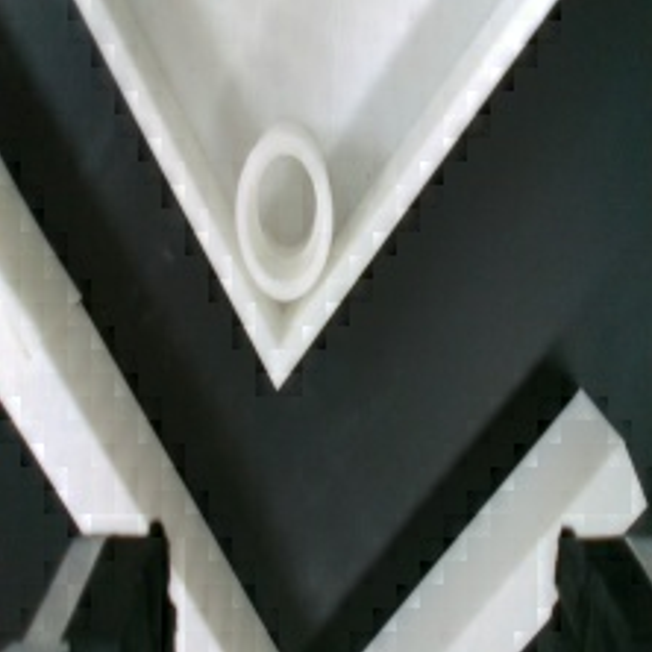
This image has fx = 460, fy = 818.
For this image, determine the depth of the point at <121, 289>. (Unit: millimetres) 185 millimetres
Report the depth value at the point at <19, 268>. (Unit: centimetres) 16.7 centimetres
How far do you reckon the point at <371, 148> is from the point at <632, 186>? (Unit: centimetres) 10.7 centimetres
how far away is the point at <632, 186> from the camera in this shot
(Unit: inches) 7.3 inches
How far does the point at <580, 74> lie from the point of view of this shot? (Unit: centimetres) 17.8 centimetres
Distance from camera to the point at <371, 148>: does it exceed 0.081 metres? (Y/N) Y
